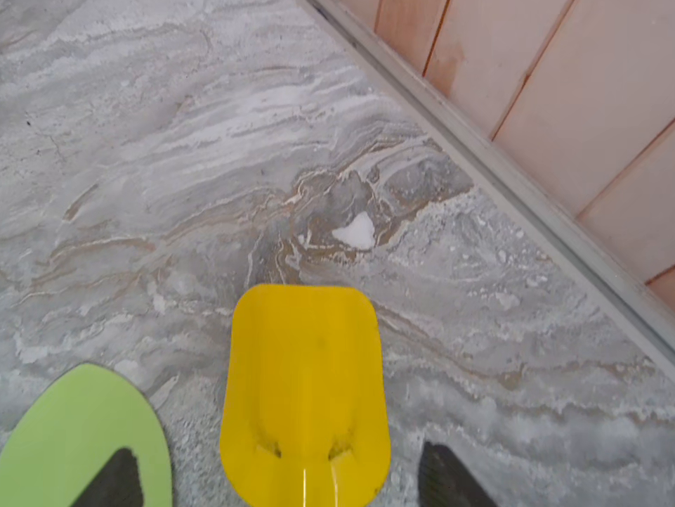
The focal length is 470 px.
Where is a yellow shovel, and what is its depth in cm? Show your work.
Position in the image: (306, 403)
Edge pixels: (221, 458), (390, 458)
Apparent size = 390 − 221 = 169 px
Actual size ≈ 6.4 cm
Depth = focal length × actual size / apparent size = 470 × 6.4 / 169 = 17.8 cm
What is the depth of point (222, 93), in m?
0.291
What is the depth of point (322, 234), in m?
0.244
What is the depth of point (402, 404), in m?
0.205
